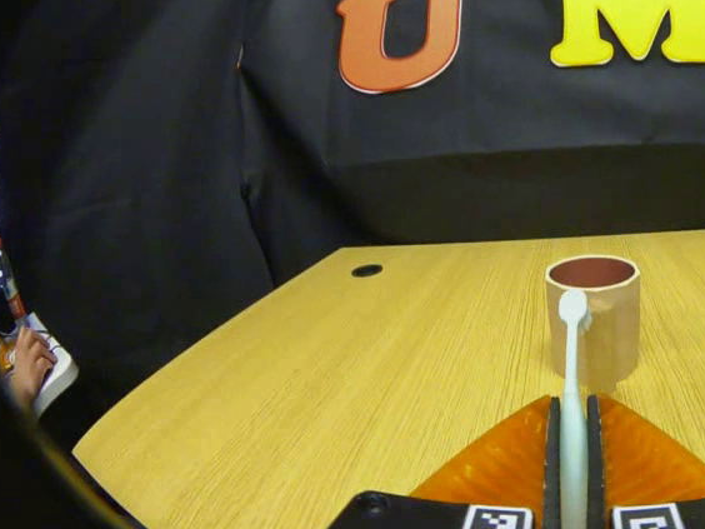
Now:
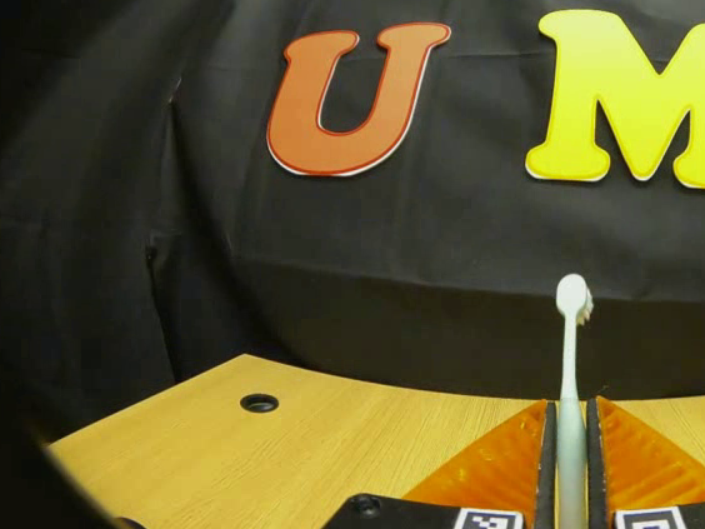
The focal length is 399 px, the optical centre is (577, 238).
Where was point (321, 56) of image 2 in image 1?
[371, 7]
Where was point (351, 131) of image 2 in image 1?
[412, 55]
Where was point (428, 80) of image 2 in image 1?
[465, 10]
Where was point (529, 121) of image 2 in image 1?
[548, 30]
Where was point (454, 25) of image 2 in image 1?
out of view
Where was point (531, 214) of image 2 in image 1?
[559, 92]
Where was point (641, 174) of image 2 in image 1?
[638, 55]
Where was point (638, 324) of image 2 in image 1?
[650, 164]
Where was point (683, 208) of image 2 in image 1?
[673, 77]
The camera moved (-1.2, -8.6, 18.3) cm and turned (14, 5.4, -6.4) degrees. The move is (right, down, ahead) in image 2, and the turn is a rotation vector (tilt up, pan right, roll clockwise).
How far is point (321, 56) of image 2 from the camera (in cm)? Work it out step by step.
Match in image 1: (371, 7)
Lens distortion: too large to triangulate
Depth ≈ 45.7 cm
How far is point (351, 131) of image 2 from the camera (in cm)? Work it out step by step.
Match in image 1: (412, 55)
Lens distortion: too large to triangulate
Depth ≈ 46.2 cm
